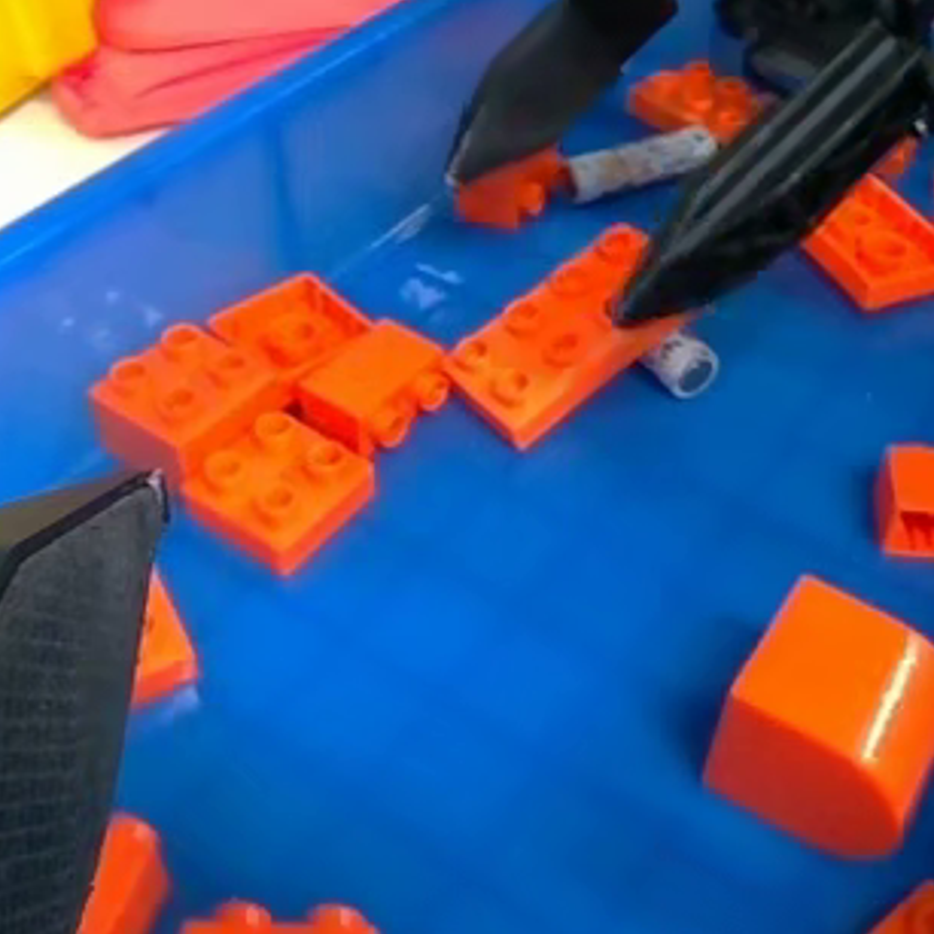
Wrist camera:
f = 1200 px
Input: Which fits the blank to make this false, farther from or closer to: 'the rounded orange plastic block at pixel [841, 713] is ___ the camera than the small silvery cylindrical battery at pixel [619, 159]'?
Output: Farther from.
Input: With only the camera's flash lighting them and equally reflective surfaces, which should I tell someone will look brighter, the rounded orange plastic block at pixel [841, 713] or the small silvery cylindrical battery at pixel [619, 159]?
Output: The rounded orange plastic block.
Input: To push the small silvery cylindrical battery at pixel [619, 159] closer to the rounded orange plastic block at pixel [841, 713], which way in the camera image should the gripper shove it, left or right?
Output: Right.
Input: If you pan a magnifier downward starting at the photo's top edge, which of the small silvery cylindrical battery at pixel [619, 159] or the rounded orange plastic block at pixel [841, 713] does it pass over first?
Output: The small silvery cylindrical battery.
